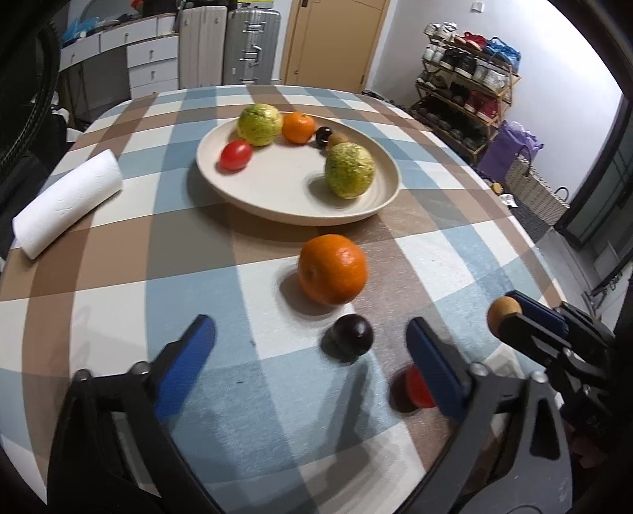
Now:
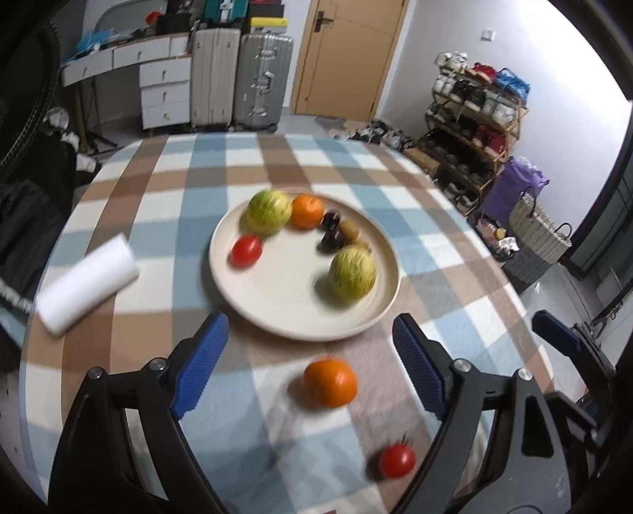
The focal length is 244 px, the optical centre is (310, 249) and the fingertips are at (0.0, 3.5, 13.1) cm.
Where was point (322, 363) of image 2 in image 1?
[320, 239]
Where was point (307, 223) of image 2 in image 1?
[298, 136]
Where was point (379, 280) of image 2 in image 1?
[378, 184]
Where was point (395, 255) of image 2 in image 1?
[393, 162]
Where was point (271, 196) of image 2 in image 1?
[262, 107]
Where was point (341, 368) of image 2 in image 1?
[344, 243]
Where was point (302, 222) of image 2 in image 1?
[294, 135]
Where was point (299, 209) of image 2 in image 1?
[290, 122]
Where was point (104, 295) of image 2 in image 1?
[84, 210]
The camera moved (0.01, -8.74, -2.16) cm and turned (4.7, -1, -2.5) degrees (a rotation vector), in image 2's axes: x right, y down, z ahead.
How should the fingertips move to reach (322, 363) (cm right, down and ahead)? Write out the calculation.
In image 1: (320, 239)
Lens distortion: too large to triangulate
Estimated depth ≈ 18.2 cm
Right of the camera ≈ 1.0 cm
Down from the camera ≈ 9.3 cm
From the fingertips = (right, down, depth) - fingertips = (1.0, 9.3, 18.2) - (0.0, 3.5, 13.1) = (1.0, 5.8, 5.1) cm
If I closed now, would that point be between the fingertips? no
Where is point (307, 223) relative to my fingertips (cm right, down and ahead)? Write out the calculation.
In image 1: (298, 136)
Lens distortion: too large to triangulate
Estimated depth ≈ 32.4 cm
Right of the camera = (x - centre x) × depth / focal length = (307 - 310) × 32.4 / 244 = -0.4 cm
Down from the camera = (y - centre y) × depth / focal length = (223 - 249) × 32.4 / 244 = -3.5 cm
From the fingertips = (right, down, depth) - fingertips = (-0.4, -3.5, 32.4) - (0.0, 3.5, 13.1) = (-0.4, -7.0, 19.3) cm
If I closed now, would that point be between the fingertips? no
